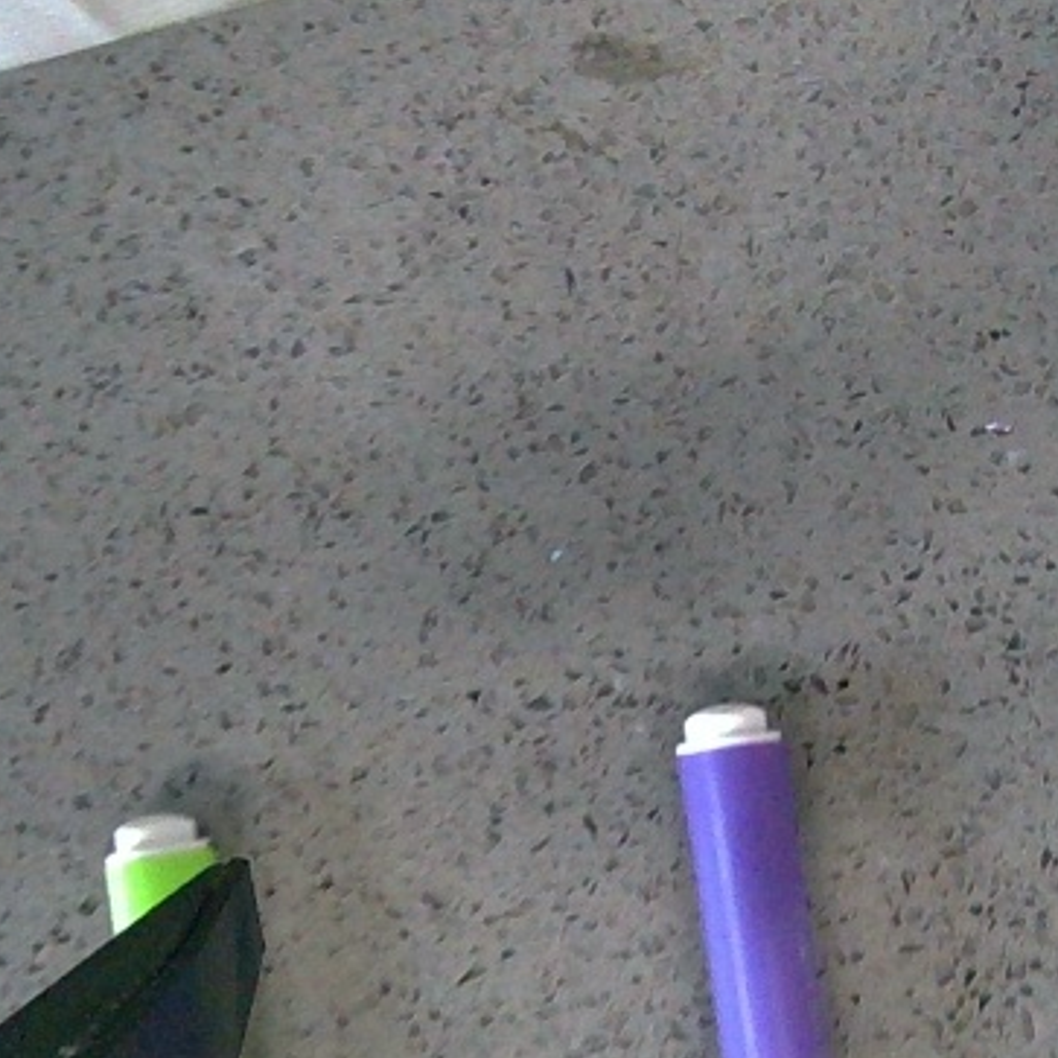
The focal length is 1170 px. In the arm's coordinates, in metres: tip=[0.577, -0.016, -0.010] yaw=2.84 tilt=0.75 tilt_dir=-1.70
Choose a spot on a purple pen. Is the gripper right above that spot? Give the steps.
Purple pen: pixel (767, 1030)
Where the gripper would land: (728, 916)
Gap right in the picture ≈ 0.005 m
Gap up in the picture ≈ -0.015 m
Picture right, in the arm's axes = (cos(yaw), sin(yaw)) = (cos(2.84), sin(2.84)) = (-0.955, 0.297)
Picture up, in the arm's axes = (-sin(yaw), cos(yaw)) = (-0.297, -0.955)
Move = gap right × picture right + gap up × picture up = 0.005 × (-0.955, 0.297) + (-0.015) × (-0.297, -0.955) = (0.000, 0.016) m
Target = tip + move = (0.577, -0.016) + (0.000, 0.016) = (0.577, 0.000) m
Distance to move = √(0.000² + 0.016²) = 0.016 m
Lined up (within 0.02 m)? 0.016 < 0.02, so yes
